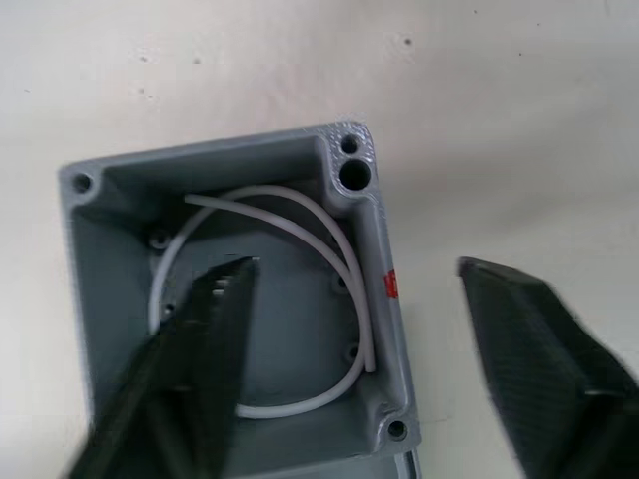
is the camera less than 70 millimeters away from pixel (227, 209)
=> no
Which of these is closer to the viewer: pixel (55, 444) or pixel (165, 329)?
=> pixel (165, 329)
Distance from pixel (545, 206) to pixel (165, 329)?
=> 124 millimeters
Pixel (235, 214) closer than pixel (291, 52)?
=> yes
Can you measure pixel (55, 444) to pixel (227, 209)?
=> 92 millimeters
What's the depth to pixel (545, 206)?
=> 131 millimeters
